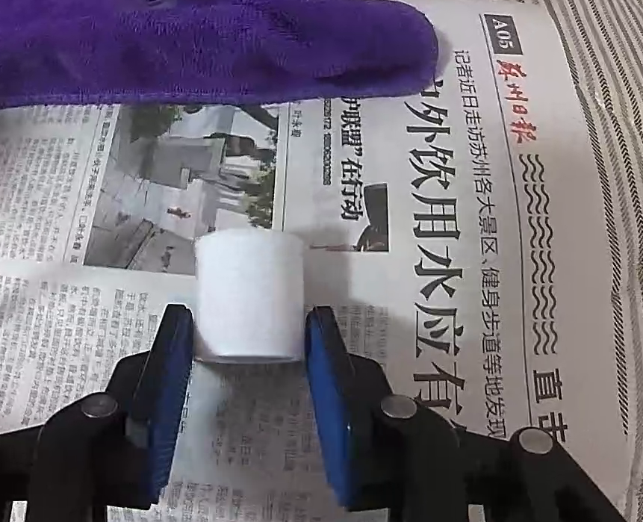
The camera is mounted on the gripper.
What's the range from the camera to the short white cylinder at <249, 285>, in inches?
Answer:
Approximately 4.1 inches.
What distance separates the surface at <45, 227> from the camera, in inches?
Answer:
The depth is 5.4 inches.
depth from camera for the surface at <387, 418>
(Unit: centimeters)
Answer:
Estimated at 7.7 centimeters.
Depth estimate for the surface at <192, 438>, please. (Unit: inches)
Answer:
Roughly 4.7 inches.
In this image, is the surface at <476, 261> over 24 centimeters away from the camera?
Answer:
no
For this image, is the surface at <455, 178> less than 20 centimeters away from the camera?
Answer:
yes
